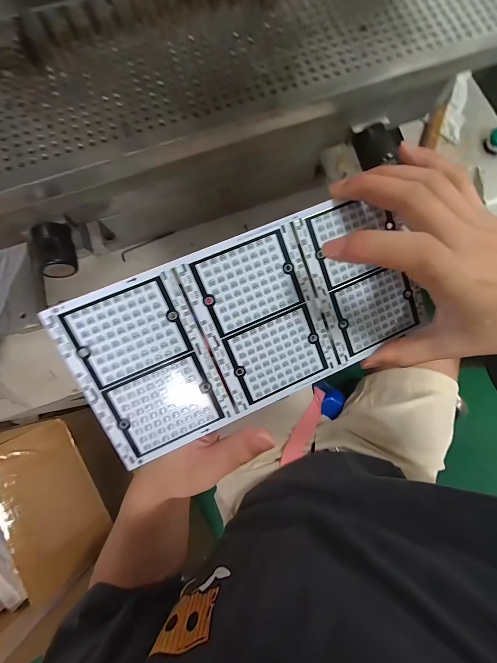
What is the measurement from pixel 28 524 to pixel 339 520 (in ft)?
2.138

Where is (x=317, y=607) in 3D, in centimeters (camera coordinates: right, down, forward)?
(4.9, 19.0, 20.1)

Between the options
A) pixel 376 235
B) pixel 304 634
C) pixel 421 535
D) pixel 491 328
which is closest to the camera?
pixel 376 235

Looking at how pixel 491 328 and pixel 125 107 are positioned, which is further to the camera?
pixel 125 107

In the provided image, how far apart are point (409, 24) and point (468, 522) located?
0.451 meters

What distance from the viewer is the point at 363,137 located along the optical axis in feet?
0.874

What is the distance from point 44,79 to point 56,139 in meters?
0.068

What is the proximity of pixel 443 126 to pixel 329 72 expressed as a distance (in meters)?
0.333

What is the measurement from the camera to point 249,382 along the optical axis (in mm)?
191

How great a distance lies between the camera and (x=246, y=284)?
17.6cm

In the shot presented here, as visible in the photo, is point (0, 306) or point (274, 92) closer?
point (274, 92)

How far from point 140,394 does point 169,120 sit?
0.224 metres

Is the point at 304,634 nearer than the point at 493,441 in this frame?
Yes

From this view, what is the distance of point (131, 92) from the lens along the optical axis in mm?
226

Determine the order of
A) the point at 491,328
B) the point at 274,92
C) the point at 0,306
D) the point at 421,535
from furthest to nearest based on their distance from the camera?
the point at 0,306 → the point at 421,535 → the point at 274,92 → the point at 491,328

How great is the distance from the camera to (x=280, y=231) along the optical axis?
0.565 ft

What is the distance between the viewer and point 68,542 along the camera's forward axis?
0.650 metres

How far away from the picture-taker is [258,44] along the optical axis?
229mm

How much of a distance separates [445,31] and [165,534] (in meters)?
0.526

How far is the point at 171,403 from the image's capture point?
0.186 metres

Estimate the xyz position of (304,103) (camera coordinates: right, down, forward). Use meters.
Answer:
(0.050, -0.199, 0.222)

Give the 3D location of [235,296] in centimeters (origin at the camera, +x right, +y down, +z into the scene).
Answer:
(-0.8, -2.4, 17.7)

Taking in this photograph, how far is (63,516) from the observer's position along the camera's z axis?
65.2 centimetres
